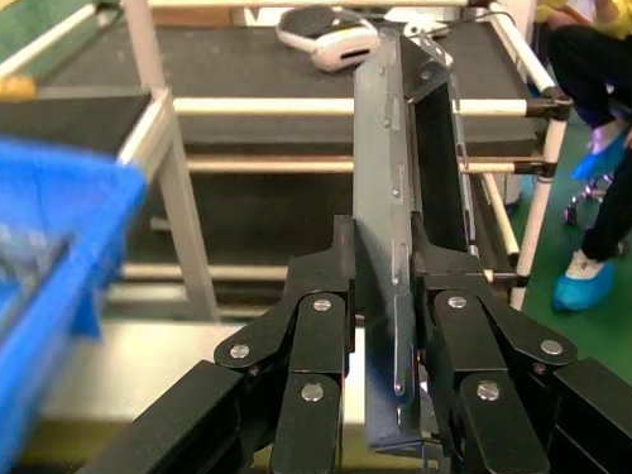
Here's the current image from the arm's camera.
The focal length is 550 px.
the spot at pixel x=129, y=450 depth	9 centimetres
farther object (the spot at pixel x=353, y=240 | the spot at pixel x=475, y=114)	the spot at pixel x=475, y=114
the spot at pixel x=486, y=306 camera range	12 centimetres
the spot at pixel x=338, y=320 distance to camera	12 centimetres
the spot at pixel x=234, y=365 or the spot at pixel x=401, y=402 farther away	the spot at pixel x=401, y=402
estimated 3D distance, the spot at pixel x=486, y=306 to the spot at pixel x=353, y=240	5 centimetres
